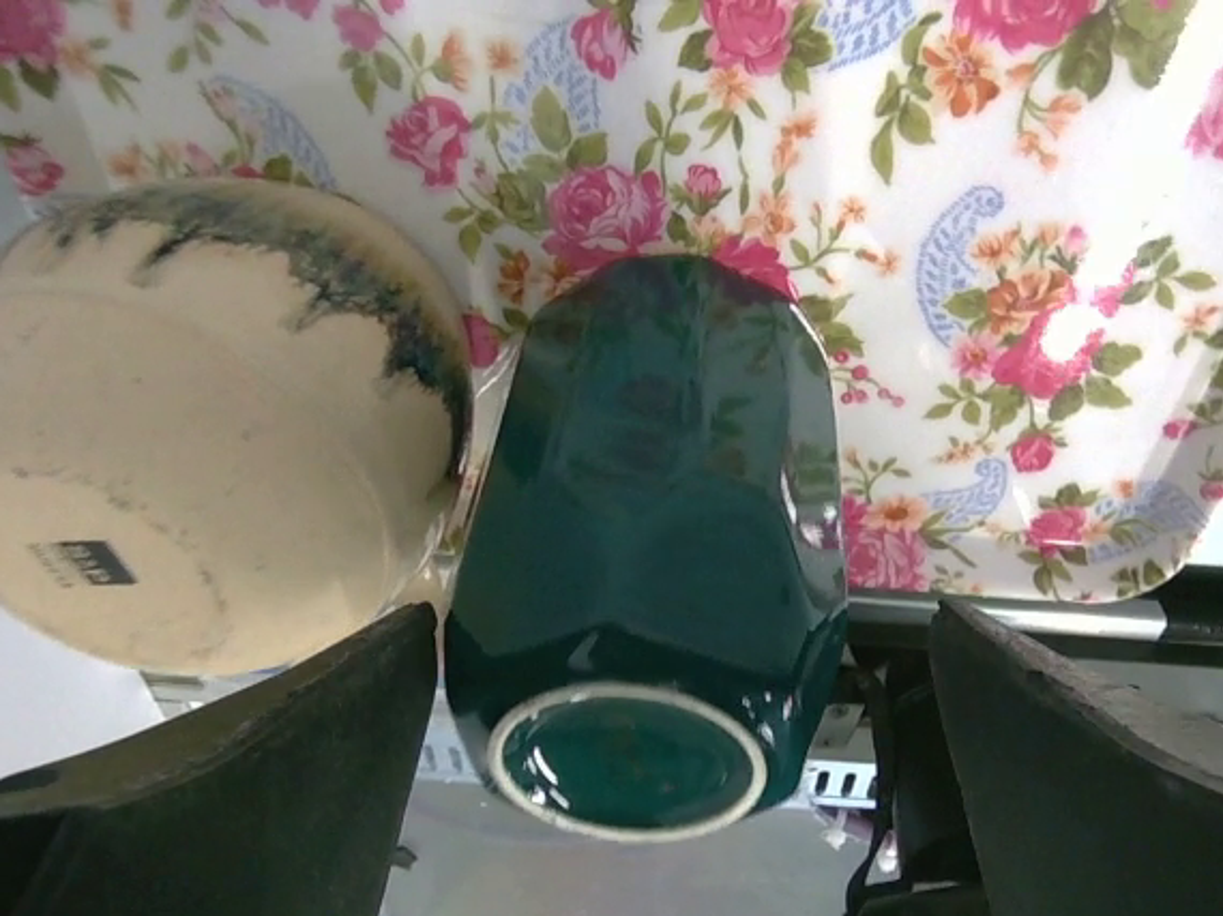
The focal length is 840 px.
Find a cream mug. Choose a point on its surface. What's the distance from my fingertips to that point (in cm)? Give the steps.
Where the fingertips would meet: at (683, 621), depth ~ 14.9 cm
Cream mug: at (237, 385), depth ~ 14.1 cm
Ahead = object depth - fingertip depth = 14.1 - 14.9 = -0.8 cm
Right of the fingertips ~ -7.6 cm
Down from the fingertips ~ -4.1 cm
Total distance = sqrt(ahead**2 + right**2 + down**2) = sqrt((-0.8)**2 + (-7.6)**2 + (-4.1)**2) = 8.7 cm
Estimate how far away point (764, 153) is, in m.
0.184
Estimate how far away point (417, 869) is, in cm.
42.2
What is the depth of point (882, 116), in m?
0.178
